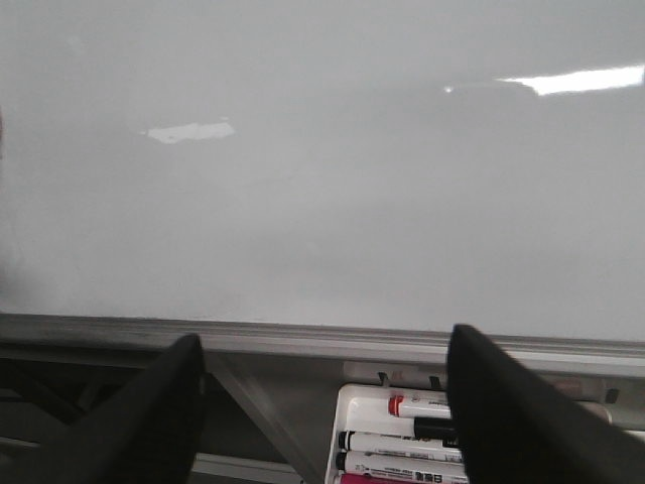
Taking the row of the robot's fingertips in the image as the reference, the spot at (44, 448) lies below it.
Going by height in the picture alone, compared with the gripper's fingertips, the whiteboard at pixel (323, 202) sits higher.
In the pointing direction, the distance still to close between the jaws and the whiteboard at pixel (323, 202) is 16.4 centimeters.
